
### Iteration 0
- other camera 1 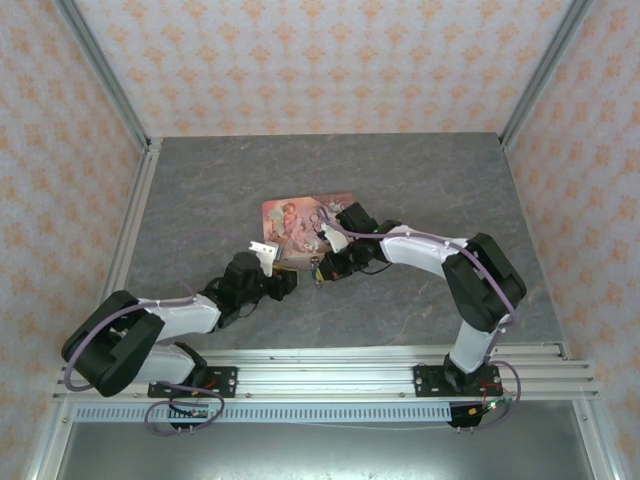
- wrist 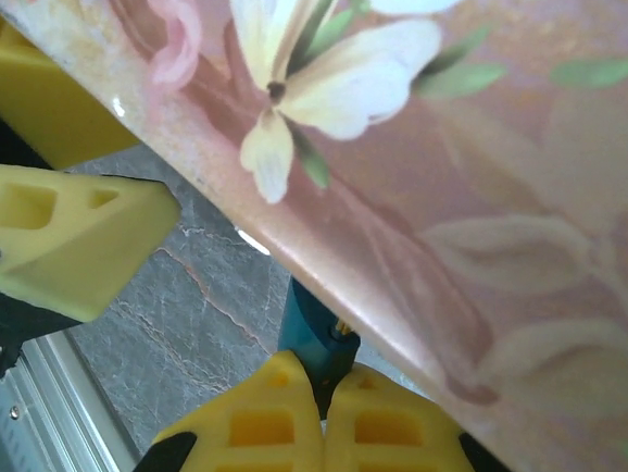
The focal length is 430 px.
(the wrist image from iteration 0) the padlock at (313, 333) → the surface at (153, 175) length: 14.9 cm

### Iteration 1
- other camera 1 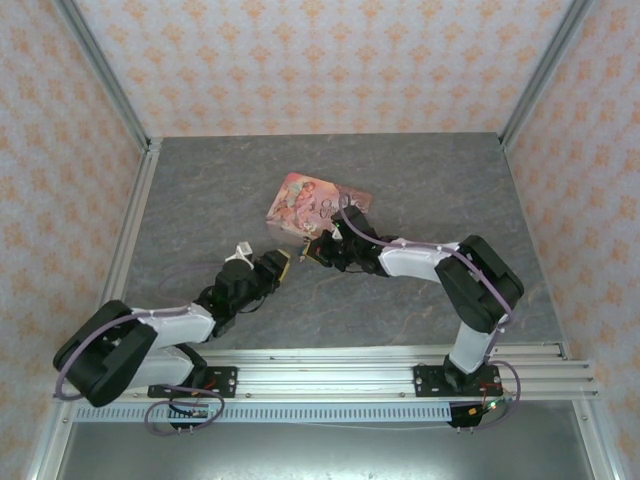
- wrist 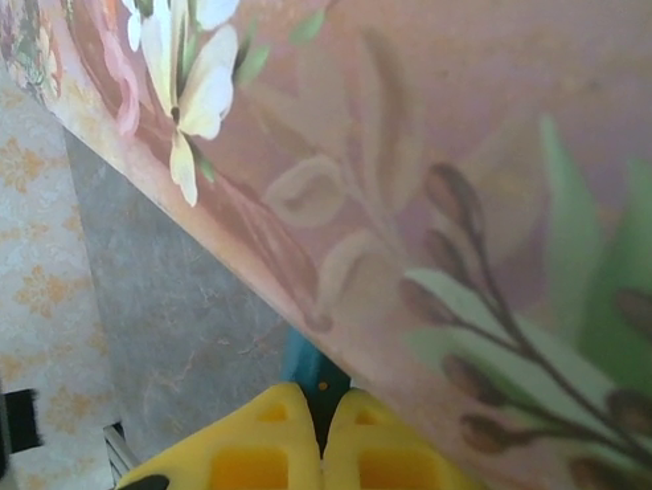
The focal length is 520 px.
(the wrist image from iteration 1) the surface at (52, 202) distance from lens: 57.6 cm
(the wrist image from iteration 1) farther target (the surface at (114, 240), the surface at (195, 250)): the surface at (114, 240)

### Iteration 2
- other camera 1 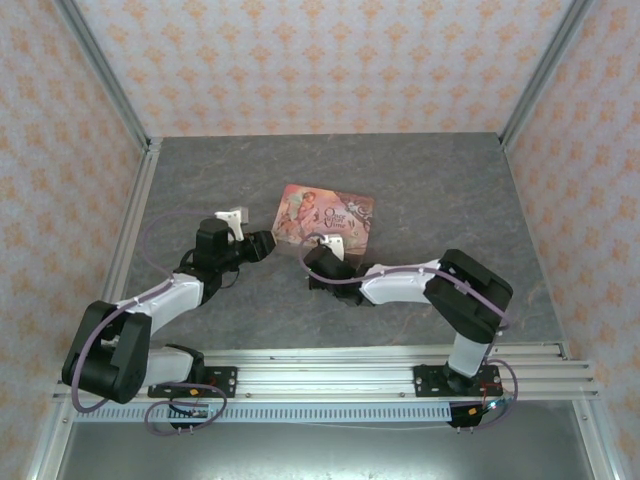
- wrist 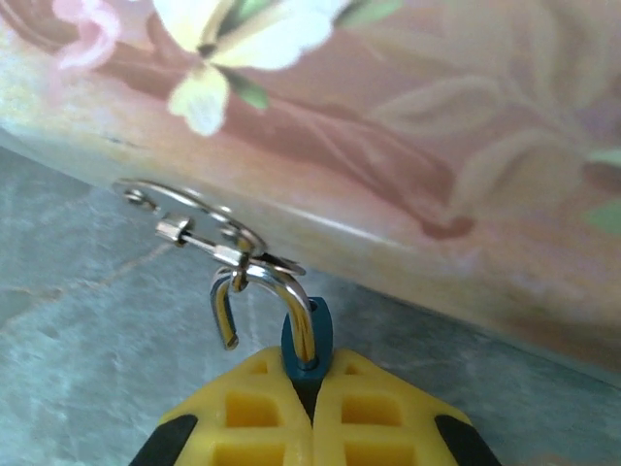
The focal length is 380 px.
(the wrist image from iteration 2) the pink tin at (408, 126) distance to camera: 5.0 cm
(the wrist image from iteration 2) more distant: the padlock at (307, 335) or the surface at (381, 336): the surface at (381, 336)
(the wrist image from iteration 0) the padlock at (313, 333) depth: 8.1 cm
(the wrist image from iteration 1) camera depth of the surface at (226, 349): 28.3 cm
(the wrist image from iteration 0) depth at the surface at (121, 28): 6.1 cm
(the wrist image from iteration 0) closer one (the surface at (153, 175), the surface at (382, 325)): the surface at (382, 325)
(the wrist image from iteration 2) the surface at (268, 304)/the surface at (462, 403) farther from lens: the surface at (268, 304)
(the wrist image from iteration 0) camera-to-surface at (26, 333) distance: 10.9 cm
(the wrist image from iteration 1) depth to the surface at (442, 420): 5.4 cm
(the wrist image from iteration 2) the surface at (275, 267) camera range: 7.0 cm
